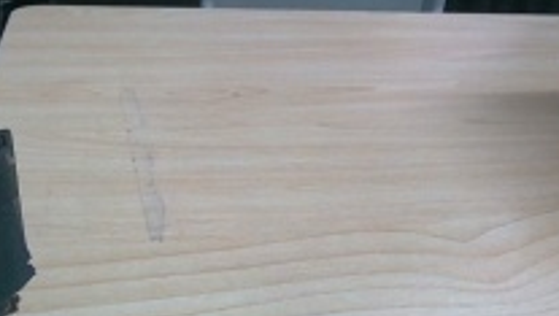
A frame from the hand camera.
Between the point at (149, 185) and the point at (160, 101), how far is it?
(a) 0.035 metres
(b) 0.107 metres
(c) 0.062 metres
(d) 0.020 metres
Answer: b
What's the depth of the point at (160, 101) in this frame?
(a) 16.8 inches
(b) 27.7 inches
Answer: a
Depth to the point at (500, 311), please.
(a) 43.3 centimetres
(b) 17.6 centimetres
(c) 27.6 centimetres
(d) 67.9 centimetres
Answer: c
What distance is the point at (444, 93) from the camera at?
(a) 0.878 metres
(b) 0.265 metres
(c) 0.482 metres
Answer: c
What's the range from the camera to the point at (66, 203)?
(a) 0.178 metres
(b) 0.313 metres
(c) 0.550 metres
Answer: b
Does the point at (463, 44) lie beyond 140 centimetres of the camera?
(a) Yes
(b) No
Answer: b
